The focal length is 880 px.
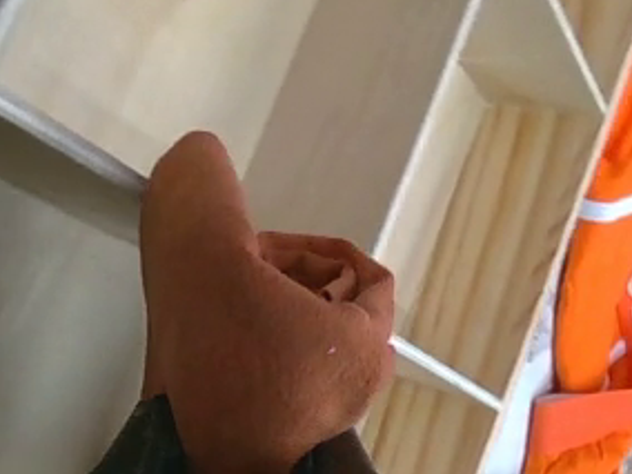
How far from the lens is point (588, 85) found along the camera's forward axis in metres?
0.29

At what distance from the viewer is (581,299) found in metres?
0.45

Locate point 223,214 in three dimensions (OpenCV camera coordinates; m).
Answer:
(-0.014, -0.003, 0.130)

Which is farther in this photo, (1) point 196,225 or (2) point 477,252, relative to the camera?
(2) point 477,252

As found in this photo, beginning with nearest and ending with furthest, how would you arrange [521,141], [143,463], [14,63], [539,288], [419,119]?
1. [143,463]
2. [14,63]
3. [419,119]
4. [539,288]
5. [521,141]

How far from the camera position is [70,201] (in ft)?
0.56

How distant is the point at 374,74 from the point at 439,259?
11.2 cm

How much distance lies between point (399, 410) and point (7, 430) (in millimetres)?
156

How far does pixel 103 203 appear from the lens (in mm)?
160

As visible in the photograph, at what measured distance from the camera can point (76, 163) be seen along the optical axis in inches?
5.27

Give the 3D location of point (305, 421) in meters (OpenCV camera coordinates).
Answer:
(-0.001, 0.025, 0.118)

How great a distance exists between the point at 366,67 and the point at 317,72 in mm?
14

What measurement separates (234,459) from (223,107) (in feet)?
0.40

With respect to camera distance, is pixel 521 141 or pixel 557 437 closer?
pixel 521 141

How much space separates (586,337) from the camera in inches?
18.22

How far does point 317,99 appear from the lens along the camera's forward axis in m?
0.23

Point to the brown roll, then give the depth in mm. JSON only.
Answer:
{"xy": [248, 334], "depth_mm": 119}

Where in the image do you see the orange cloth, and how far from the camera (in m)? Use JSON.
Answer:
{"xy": [610, 334], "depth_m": 0.482}

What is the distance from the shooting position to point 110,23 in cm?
18.7
